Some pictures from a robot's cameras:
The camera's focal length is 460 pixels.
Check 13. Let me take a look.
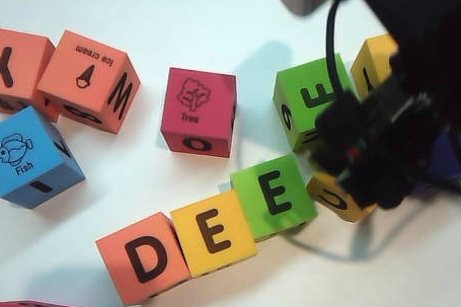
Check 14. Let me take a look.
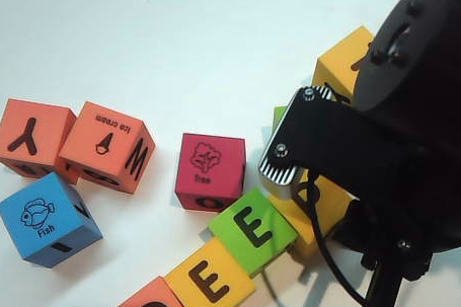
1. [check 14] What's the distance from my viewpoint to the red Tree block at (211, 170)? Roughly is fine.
36 centimeters
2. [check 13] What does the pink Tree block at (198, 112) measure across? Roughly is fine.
5 centimeters
